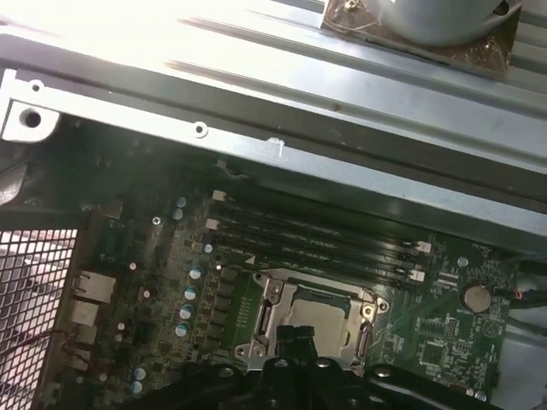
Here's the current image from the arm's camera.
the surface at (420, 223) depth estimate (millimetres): 236
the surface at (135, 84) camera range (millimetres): 100
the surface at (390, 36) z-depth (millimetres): 273
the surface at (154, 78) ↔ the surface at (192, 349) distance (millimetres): 201
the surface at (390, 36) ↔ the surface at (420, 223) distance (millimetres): 155
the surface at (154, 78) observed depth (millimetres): 100
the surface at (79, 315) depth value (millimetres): 214
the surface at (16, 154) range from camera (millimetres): 109
